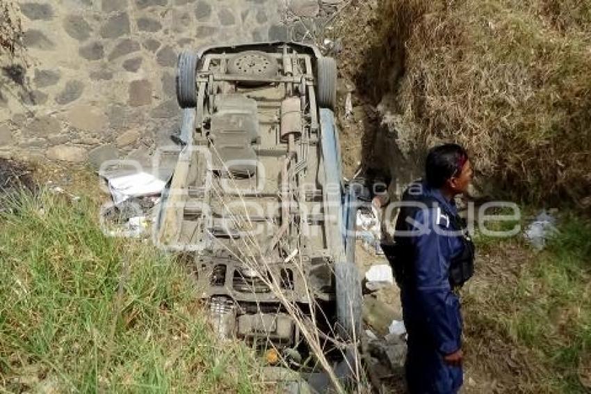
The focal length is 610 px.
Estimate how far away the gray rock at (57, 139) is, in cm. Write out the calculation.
Edges: (48, 141), (69, 137)
Physical size ~ 23.8 cm
Apparent size = sqrt((69 - 48)**2 + (141 - 137)**2) = 21 px
Depth = focal length * physical size / apparent size = 610 * 23.8 / 21 = 691.3 cm
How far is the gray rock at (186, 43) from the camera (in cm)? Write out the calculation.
Edges: (177, 41), (193, 41)
Physical size ~ 18.9 cm
Apparent size = 193 - 177 = 16 px
Depth = focal length * physical size / apparent size = 610 * 18.9 / 16 = 720.6 cm
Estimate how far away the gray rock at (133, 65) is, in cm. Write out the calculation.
Edges: (122, 64), (141, 64)
Physical size ~ 21.2 cm
Apparent size = 141 - 122 = 19 px
Depth = focal length * physical size / apparent size = 610 * 21.2 / 19 = 680.6 cm
